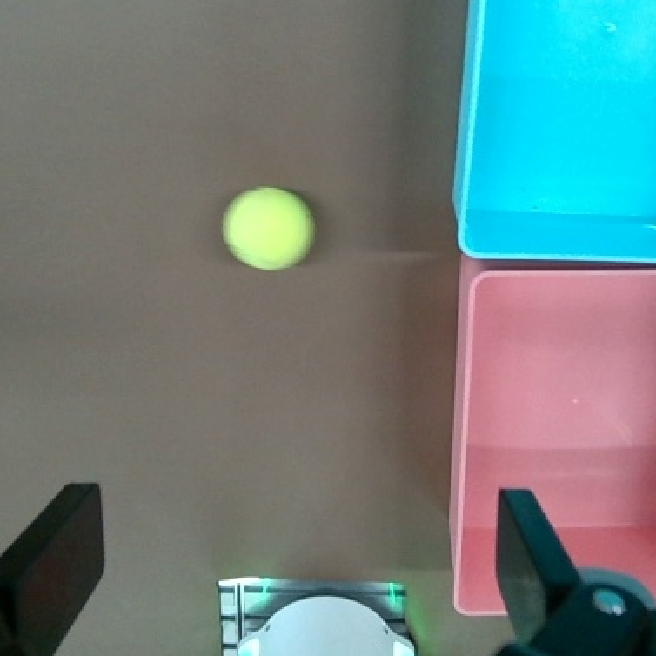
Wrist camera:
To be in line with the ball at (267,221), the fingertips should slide 5.2 centimeters left.
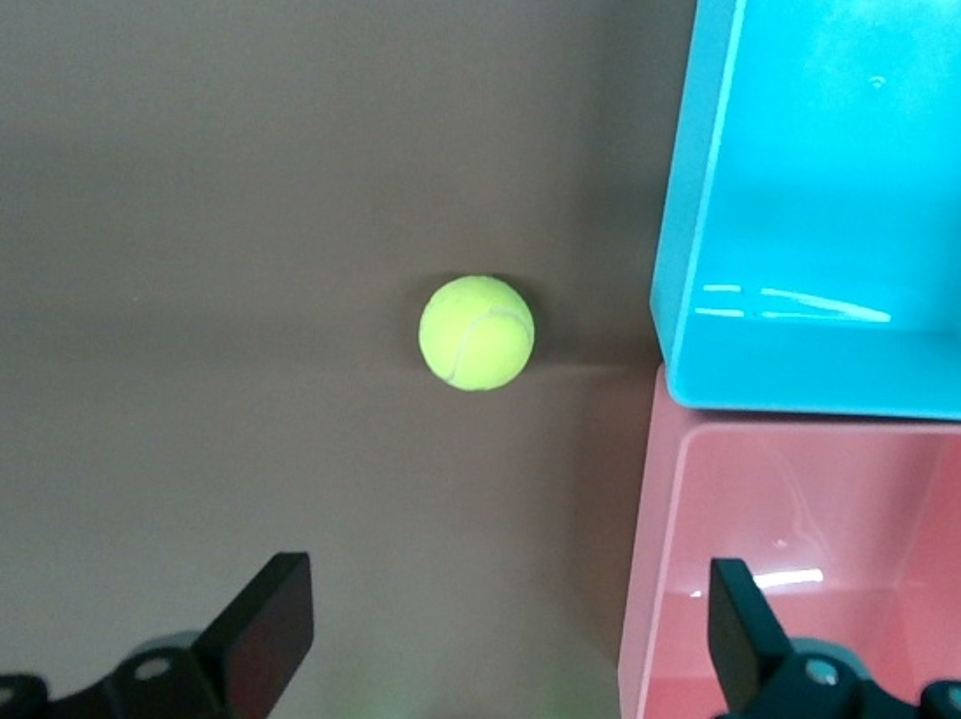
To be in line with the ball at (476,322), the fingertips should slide 3.3 centimeters left.
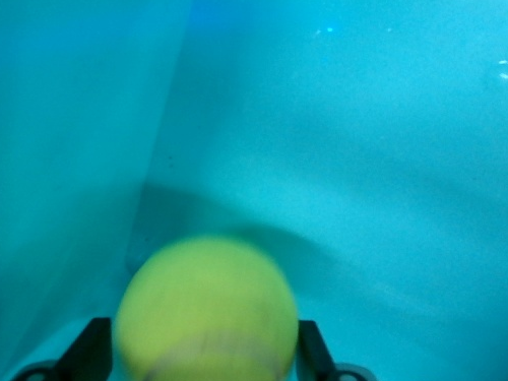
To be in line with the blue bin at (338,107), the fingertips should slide 5.2 centimeters right.
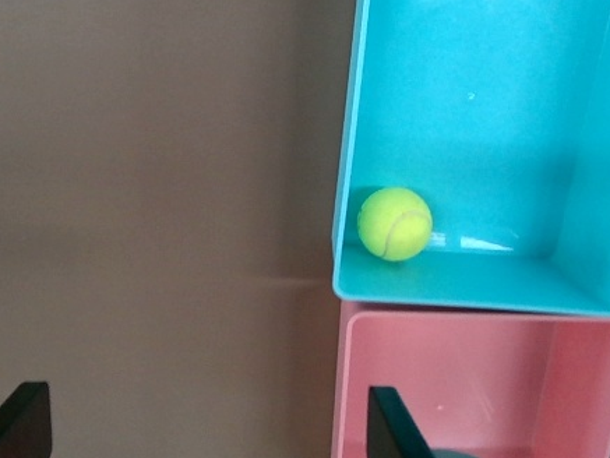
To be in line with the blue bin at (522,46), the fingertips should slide 25.6 centimeters right.
